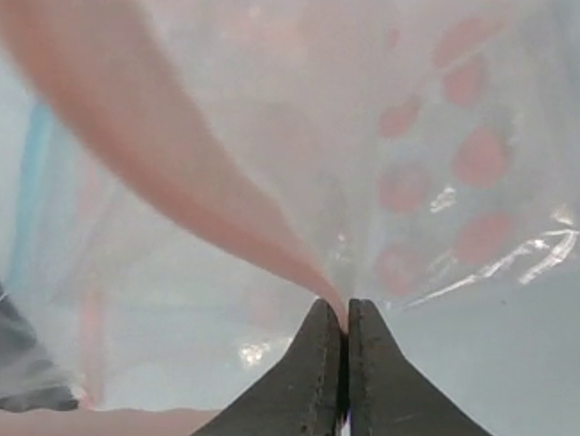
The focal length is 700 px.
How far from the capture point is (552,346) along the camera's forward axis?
0.904 ft

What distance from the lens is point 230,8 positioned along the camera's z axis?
348 millimetres

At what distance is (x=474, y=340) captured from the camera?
0.295 metres

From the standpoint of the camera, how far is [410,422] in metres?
0.074
